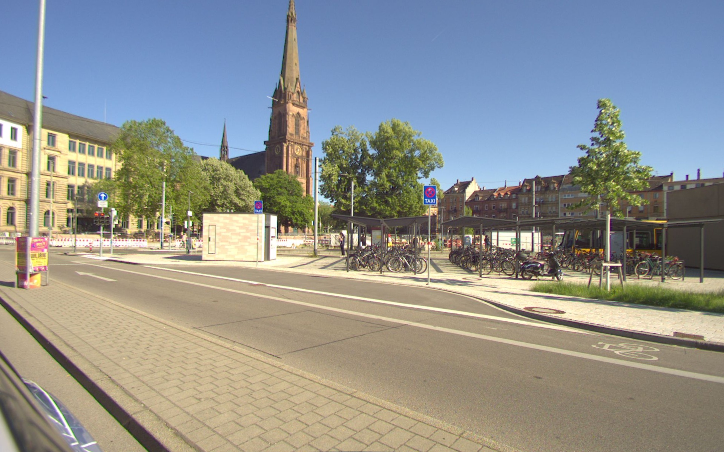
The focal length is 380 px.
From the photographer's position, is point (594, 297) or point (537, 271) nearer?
point (594, 297)

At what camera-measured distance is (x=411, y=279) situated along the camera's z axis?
14774mm

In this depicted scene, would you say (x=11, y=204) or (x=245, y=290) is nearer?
(x=245, y=290)

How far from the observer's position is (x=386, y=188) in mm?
57017

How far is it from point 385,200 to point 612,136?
52.9 m

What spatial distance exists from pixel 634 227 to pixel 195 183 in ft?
239

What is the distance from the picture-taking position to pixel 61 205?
66.7 metres

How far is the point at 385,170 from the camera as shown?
6400 cm

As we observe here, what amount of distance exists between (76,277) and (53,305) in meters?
7.70

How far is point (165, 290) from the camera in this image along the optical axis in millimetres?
10542

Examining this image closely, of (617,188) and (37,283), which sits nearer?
(37,283)

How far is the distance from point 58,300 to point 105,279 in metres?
5.91

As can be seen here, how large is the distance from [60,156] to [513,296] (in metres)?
80.9

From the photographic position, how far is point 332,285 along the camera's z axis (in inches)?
480

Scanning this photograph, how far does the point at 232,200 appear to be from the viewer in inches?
2815

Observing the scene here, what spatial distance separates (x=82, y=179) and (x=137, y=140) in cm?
1947

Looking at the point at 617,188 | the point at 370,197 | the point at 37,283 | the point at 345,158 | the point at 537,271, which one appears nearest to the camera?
the point at 37,283

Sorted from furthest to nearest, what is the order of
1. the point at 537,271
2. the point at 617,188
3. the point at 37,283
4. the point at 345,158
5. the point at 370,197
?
the point at 345,158 → the point at 370,197 → the point at 537,271 → the point at 617,188 → the point at 37,283

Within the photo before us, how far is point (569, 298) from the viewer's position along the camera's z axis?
10.0 m

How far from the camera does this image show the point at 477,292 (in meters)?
10.8

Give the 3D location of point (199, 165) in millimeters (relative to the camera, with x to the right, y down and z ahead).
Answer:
(-30564, -11209, 73109)

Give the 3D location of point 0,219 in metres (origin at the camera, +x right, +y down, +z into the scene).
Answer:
(-56.01, -0.75, 59.27)

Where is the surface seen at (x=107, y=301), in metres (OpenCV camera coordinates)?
(-5.03, 1.50, 7.61)
